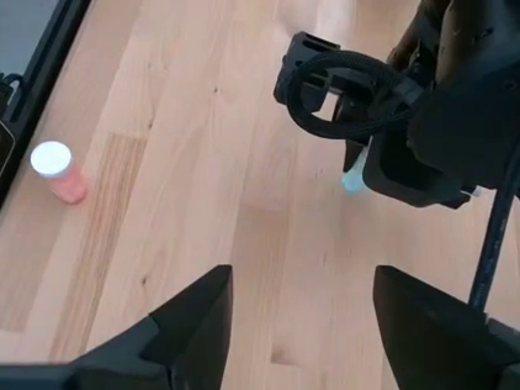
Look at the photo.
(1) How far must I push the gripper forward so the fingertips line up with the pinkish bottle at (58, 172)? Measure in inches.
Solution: Approximately 7.0 inches.
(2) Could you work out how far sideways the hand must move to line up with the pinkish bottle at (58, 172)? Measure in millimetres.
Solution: Roughly 159 millimetres left for the pinkish bottle at (58, 172).
